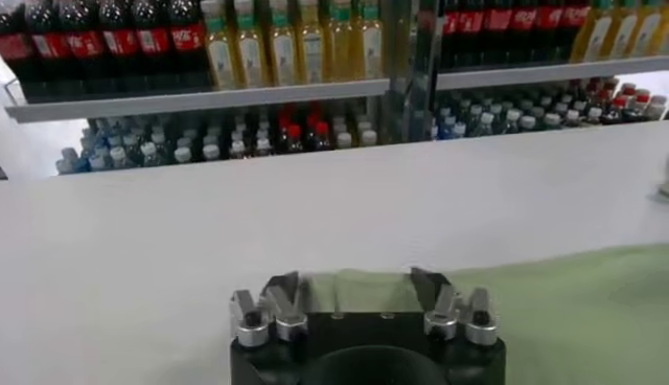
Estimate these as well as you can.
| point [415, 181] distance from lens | 340 millimeters |
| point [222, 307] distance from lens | 219 millimeters |
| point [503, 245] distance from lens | 264 millimeters |
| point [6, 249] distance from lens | 266 millimeters |
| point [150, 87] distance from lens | 826 millimeters |
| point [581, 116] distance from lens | 1081 millimeters |
